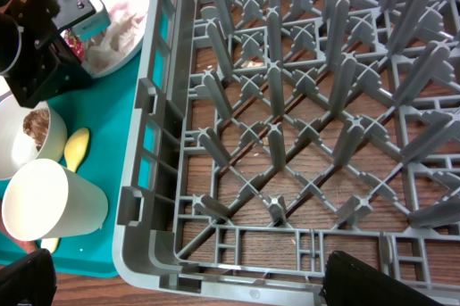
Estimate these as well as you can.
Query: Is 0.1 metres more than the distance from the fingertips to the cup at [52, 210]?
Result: No
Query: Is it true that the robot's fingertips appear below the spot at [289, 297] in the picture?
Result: No
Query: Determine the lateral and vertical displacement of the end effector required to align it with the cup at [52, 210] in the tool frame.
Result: 0.125 metres to the left, then 0.080 metres down
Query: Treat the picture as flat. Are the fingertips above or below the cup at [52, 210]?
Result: Below
